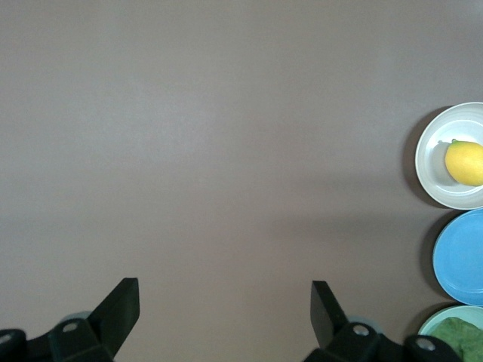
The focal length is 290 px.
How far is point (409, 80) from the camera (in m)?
0.546
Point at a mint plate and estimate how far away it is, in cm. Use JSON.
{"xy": [432, 322], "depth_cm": 58.3}
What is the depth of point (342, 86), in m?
0.550
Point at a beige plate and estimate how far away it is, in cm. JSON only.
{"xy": [429, 162], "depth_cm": 55.1}
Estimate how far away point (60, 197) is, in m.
0.586
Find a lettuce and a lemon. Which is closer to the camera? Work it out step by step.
Lettuce: at (460, 334), depth ≈ 58.1 cm
Lemon: at (465, 162), depth ≈ 50.1 cm
Comparison: 50.1 < 58.1
Closer: lemon
